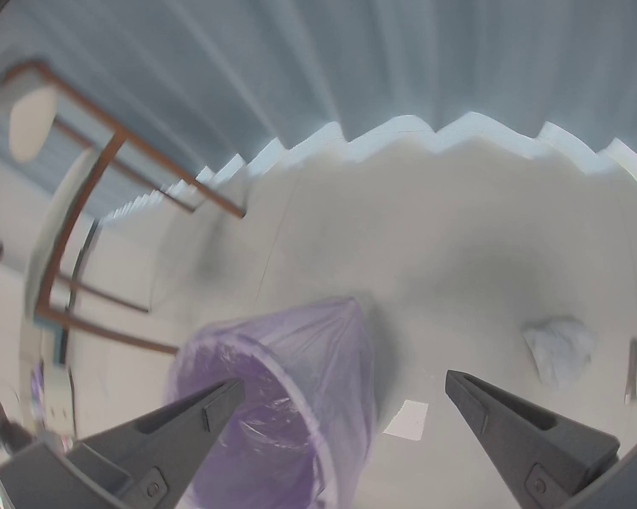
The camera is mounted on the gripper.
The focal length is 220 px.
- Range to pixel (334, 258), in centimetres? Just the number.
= 44.7
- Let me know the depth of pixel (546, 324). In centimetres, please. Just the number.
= 21.9
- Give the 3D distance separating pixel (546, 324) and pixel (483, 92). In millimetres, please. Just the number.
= 488
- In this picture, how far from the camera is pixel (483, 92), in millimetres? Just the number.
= 337
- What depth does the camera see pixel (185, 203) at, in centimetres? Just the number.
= 84.1
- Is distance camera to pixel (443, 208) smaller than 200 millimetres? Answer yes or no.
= No.
